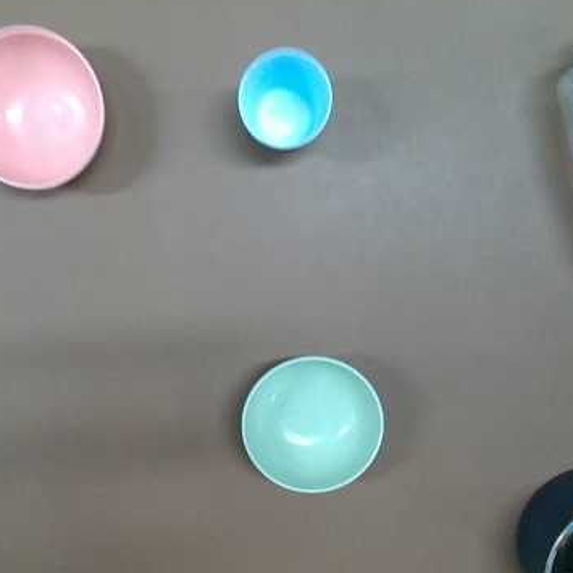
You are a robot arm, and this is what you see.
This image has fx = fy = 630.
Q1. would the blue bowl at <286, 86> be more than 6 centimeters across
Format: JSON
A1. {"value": true}

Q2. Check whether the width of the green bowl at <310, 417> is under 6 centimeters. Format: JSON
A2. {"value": false}

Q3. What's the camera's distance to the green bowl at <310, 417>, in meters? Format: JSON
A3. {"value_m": 0.640}

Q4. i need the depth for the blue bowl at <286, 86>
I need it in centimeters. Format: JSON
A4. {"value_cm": 56.6}

